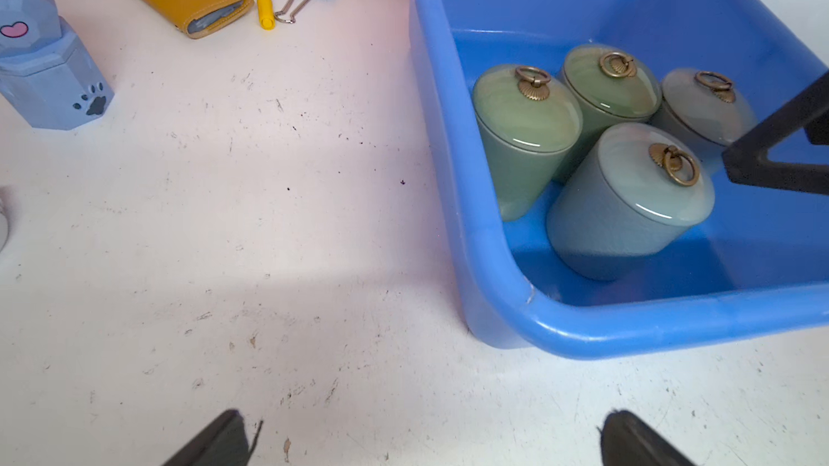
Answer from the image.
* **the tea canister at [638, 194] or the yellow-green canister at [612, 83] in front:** tea canister
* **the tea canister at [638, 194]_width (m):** 0.076
